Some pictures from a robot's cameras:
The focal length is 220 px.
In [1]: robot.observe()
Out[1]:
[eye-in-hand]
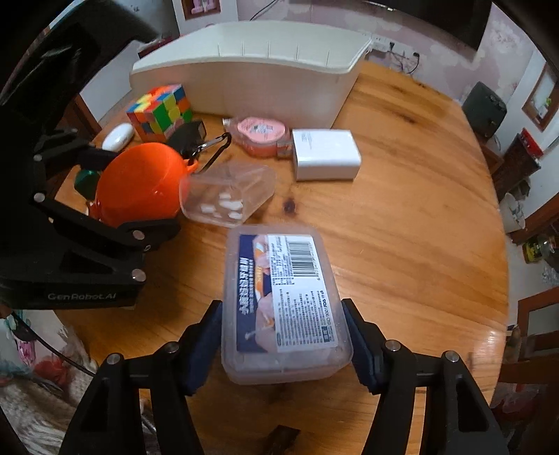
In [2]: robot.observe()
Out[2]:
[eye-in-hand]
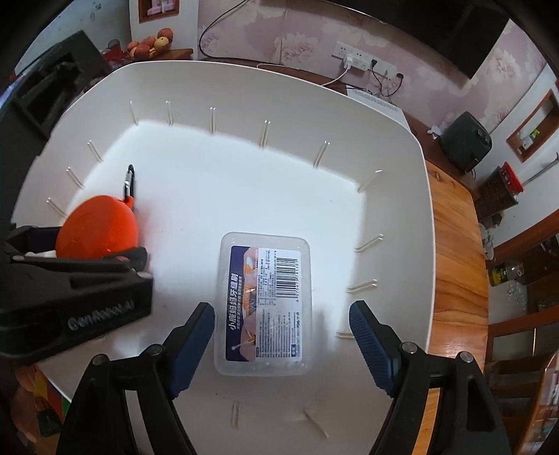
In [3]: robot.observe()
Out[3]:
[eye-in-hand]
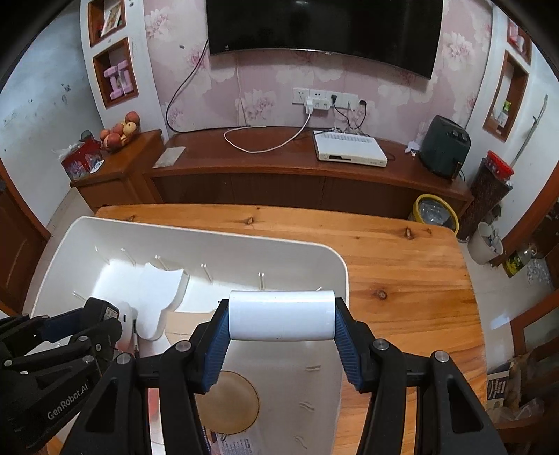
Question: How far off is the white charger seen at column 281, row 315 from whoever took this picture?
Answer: 0.097 metres.

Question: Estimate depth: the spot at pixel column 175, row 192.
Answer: 0.983 metres.

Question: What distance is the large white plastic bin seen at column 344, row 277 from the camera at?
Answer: 0.144 metres.

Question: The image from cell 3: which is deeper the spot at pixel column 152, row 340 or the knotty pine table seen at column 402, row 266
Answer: The knotty pine table seen at column 402, row 266.

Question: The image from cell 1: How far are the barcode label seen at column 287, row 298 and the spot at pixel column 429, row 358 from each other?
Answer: 0.071 metres.

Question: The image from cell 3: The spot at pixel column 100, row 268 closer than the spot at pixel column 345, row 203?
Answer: Yep.

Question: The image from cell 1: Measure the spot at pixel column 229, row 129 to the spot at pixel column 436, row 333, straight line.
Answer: 0.273 metres.

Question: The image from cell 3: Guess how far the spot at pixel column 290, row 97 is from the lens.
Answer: 0.901 metres.

